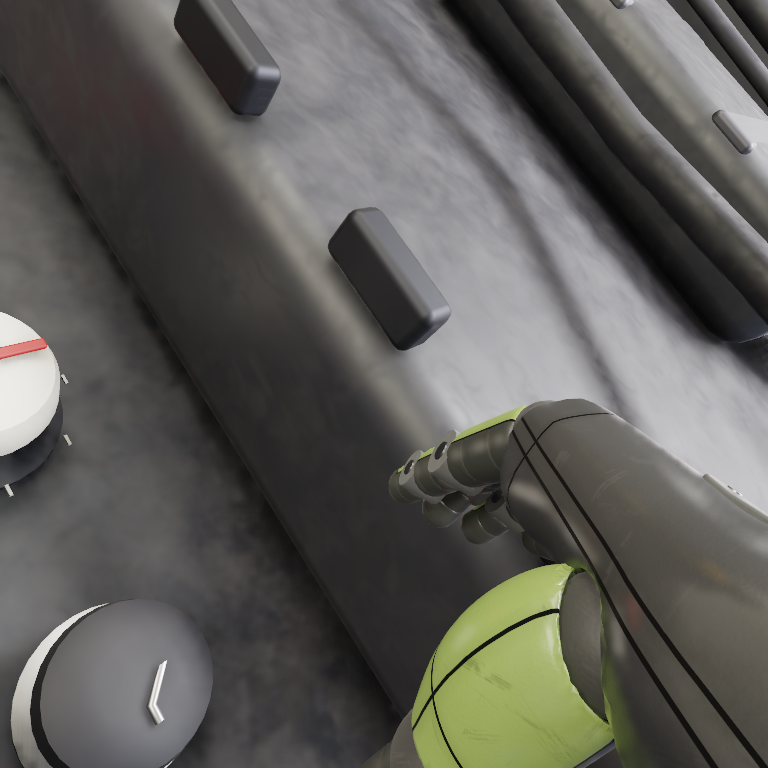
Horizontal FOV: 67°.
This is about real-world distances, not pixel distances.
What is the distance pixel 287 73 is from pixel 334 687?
496 mm

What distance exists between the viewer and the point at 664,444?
50.7cm

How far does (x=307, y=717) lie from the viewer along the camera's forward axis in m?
0.439

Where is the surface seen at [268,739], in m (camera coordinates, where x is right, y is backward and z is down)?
(-0.083, -0.417, 0.257)

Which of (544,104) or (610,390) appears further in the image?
(544,104)

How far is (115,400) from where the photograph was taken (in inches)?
18.93

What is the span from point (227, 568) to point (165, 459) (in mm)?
103

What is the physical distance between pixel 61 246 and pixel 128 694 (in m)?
0.389

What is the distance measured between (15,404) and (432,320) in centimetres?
26.8

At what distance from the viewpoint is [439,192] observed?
0.510m

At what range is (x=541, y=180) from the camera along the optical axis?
665 mm

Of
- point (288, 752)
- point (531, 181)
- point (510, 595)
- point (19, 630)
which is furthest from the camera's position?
point (531, 181)

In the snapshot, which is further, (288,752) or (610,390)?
(610,390)

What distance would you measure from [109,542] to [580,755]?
411 millimetres

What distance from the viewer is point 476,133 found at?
627 mm

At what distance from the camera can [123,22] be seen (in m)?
0.420

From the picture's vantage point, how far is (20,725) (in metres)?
0.339

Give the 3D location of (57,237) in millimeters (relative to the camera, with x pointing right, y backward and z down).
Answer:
(-299, -528, -134)

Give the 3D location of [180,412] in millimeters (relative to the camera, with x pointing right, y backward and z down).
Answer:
(-179, -508, 25)

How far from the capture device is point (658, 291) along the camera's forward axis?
697 mm

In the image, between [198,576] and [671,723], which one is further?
[198,576]

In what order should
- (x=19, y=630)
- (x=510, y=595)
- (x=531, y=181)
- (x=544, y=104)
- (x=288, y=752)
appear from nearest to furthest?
1. (x=510, y=595)
2. (x=19, y=630)
3. (x=288, y=752)
4. (x=531, y=181)
5. (x=544, y=104)

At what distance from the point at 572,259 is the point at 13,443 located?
518 millimetres
